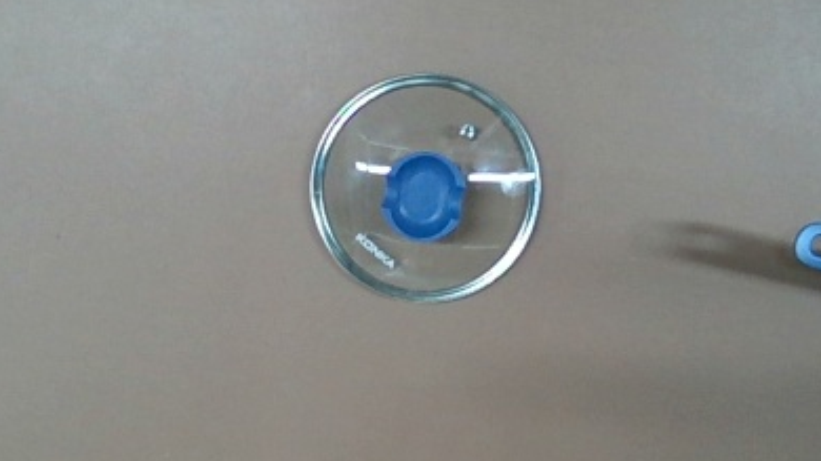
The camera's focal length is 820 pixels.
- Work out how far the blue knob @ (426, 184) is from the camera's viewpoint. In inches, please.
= 22.2
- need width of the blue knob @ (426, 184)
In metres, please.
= 0.053
